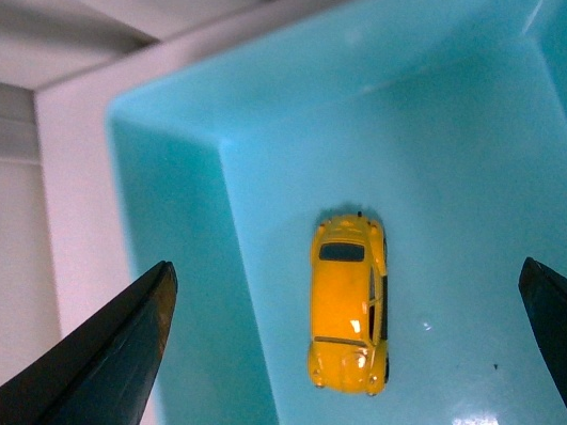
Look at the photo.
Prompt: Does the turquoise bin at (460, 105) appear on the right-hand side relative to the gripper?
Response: yes

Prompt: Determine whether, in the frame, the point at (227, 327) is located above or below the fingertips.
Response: below

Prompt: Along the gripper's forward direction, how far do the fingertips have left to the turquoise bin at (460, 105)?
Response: 17.5 cm

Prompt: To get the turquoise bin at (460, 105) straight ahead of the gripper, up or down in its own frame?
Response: down

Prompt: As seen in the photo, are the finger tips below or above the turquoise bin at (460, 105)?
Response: below

